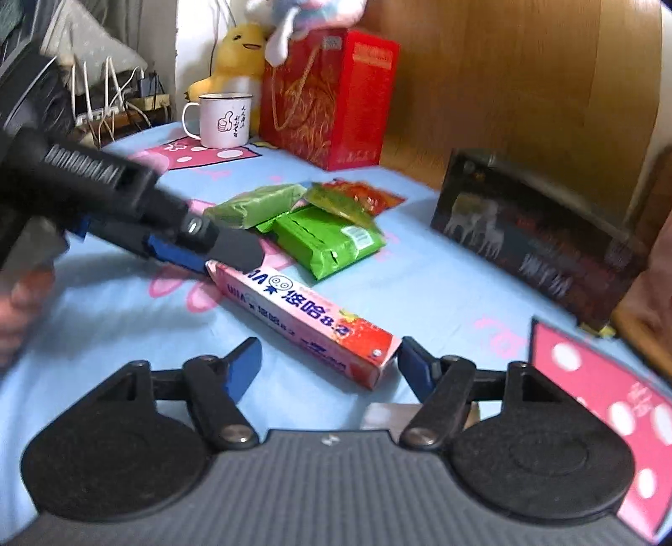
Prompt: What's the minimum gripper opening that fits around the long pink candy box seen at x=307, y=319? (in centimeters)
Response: 3.1 cm.

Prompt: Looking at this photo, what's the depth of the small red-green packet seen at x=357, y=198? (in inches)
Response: 12.4 in.

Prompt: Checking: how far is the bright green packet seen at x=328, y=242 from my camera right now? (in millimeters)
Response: 230 mm.

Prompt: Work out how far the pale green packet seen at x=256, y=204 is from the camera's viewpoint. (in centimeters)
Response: 23.7 cm.

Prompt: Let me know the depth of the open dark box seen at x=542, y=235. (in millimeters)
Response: 226 mm.

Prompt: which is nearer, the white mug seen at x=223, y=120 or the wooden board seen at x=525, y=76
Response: The wooden board.

